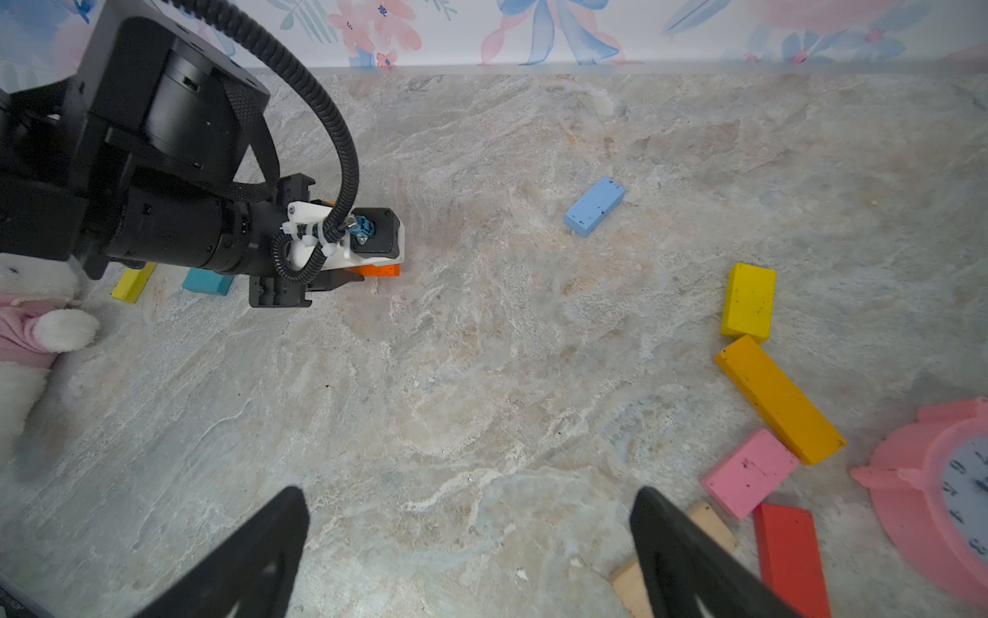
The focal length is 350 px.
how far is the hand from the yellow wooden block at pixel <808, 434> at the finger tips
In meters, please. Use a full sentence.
Measured from the fingertips, the yellow wooden block at pixel <808, 434> is 0.300 m away.
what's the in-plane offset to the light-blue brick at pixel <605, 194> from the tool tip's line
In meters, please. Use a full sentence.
Aligning the claw with the light-blue brick at pixel <605, 194> in the end effector's frame takes 0.138 m to the right and 0.025 m up.
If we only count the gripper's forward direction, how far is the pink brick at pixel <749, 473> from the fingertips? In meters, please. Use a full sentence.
Along the tool axis, the pink brick at pixel <749, 473> sits beyond the tool tip by 0.118 m.
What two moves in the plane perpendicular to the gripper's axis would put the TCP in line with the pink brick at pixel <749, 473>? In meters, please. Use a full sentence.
To center the pink brick at pixel <749, 473> on the tool axis, the gripper moves 0.205 m to the right and 0.128 m down.
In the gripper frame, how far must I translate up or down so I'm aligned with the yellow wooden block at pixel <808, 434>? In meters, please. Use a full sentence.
The gripper's vertical error to the yellow wooden block at pixel <808, 434>, expressed in its own frame, is 0.105 m down.
